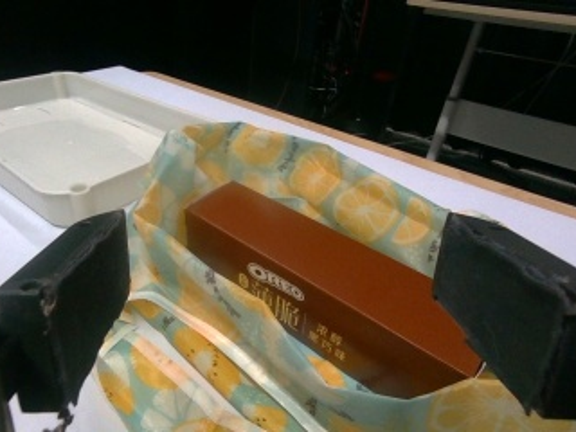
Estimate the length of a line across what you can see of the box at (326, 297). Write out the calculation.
True size: about 6.7 cm
Endpoints: (301, 337), (362, 244)
Size in pixels = sqrt((362 - 301)^2 + (337 - 244)^2) = 111 px
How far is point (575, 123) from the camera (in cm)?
137.2
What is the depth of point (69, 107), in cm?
55.8
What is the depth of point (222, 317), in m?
0.201
